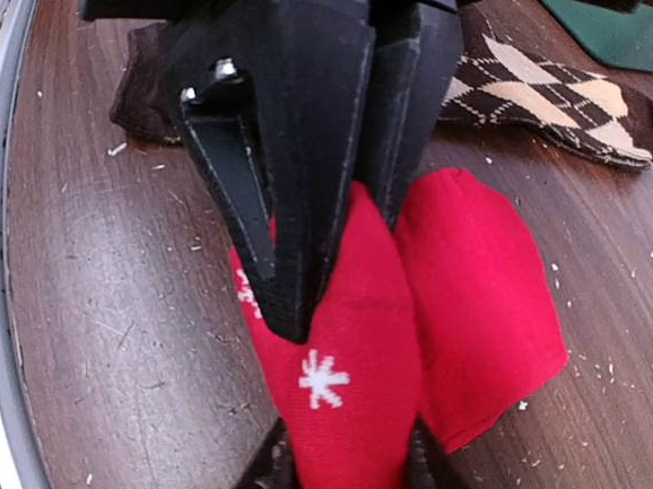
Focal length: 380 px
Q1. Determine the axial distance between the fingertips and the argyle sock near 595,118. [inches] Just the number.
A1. 5.0

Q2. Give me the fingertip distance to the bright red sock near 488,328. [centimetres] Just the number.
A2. 5.1

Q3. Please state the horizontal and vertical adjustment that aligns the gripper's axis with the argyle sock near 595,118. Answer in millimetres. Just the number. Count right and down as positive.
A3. [141, -70]

